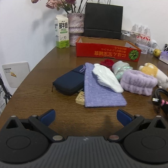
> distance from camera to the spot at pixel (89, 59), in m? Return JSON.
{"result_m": 0.430}
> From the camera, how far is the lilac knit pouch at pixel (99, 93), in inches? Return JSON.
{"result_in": 9.1}
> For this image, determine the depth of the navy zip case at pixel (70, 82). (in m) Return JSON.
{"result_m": 0.235}
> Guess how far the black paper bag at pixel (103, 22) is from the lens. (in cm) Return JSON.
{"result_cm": 54.1}
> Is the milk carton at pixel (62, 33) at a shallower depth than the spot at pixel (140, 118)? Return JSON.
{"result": false}
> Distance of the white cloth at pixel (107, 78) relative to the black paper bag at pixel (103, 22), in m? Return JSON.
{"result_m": 0.503}
